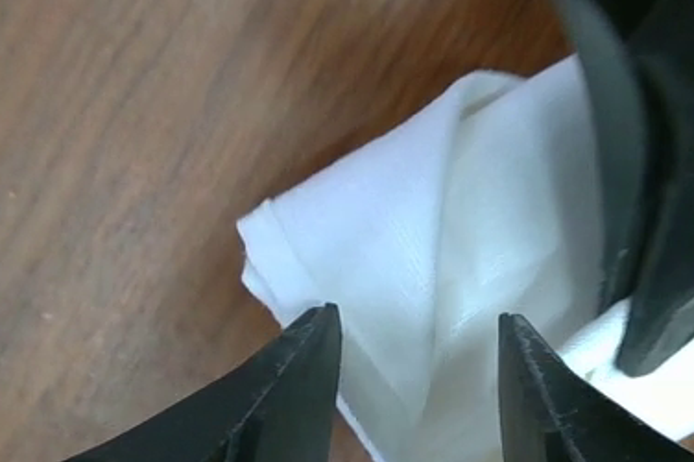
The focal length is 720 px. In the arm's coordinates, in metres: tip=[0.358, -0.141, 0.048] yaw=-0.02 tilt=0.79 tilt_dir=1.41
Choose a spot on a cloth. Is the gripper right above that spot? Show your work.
Cloth: pixel (454, 222)
Where the gripper would land: (411, 314)
Offset right in the picture ≈ 0.012 m
Offset up in the picture ≈ 0.020 m
Picture right, in the arm's axes = (cos(yaw), sin(yaw)) = (cos(-0.02), sin(-0.02)) = (1.000, -0.020)
Picture up, in the arm's axes = (-sin(yaw), cos(yaw)) = (0.020, 1.000)
Move = offset right · picture right + offset up · picture up = 0.012 · (1.000, -0.020) + 0.020 · (0.020, 1.000) = (0.012, 0.020) m
Target = tip + move = (0.358, -0.141) + (0.012, 0.020) = (0.370, -0.121) m
Length of the move = √(0.012² + 0.020²) = 0.023 m
Lined up (within 0.02 m)? 0.023 ≥ 0.02, so no
